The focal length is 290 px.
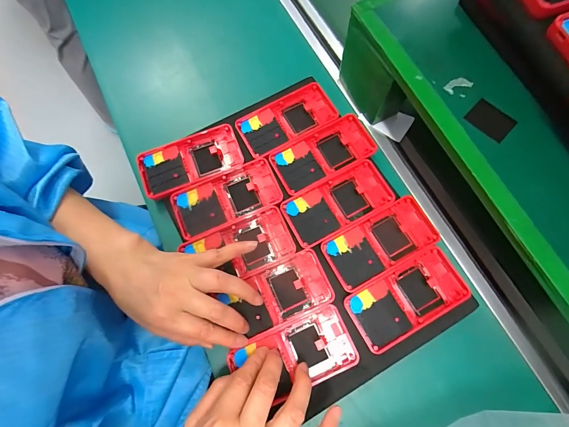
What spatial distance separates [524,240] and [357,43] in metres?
0.269

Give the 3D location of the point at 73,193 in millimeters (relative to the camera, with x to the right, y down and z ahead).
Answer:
(-248, -24, 340)

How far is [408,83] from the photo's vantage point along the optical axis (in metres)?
0.284

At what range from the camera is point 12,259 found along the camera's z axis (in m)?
0.222

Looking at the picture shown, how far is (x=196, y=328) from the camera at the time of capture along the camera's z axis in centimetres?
26.5

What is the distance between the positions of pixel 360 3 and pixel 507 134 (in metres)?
0.203

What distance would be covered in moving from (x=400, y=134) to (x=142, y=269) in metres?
0.347

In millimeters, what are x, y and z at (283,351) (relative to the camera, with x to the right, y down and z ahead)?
(-1, 140, 295)

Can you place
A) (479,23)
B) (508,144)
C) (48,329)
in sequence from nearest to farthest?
(48,329) → (508,144) → (479,23)

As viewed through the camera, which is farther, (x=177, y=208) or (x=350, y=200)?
(x=350, y=200)

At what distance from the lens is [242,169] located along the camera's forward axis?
35.3 centimetres

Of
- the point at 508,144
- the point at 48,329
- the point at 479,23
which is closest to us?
the point at 48,329

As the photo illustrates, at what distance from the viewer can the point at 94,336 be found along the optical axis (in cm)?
25.6

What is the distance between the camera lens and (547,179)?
0.265 meters

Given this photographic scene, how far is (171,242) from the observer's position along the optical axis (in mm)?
345

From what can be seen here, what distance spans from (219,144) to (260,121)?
6.1cm

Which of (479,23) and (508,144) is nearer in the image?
(508,144)

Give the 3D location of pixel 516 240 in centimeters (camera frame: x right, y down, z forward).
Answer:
(19.4, 2.2, 24.3)

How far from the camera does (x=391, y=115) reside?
1.280 feet

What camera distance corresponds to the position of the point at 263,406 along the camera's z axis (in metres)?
0.231

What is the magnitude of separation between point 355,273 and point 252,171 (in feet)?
0.557

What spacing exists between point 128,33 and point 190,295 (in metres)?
0.915

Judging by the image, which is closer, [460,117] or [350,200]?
[460,117]
